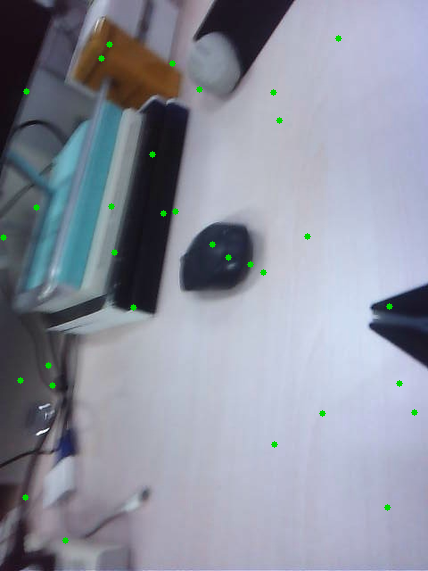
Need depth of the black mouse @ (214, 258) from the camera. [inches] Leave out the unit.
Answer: 13.3
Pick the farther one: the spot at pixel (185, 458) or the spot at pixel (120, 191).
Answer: spot at pixel (120, 191)
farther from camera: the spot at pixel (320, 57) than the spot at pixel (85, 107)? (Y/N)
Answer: N
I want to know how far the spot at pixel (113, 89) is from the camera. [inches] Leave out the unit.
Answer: 23.3
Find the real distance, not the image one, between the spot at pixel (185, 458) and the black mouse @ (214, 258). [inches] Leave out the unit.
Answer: 6.6
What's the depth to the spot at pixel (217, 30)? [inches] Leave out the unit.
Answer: 22.0
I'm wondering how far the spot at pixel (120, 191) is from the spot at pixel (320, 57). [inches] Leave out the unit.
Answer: 10.5
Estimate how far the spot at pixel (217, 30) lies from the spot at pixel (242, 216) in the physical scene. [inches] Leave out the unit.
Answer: 13.1
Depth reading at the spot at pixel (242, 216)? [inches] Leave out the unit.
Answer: 15.1
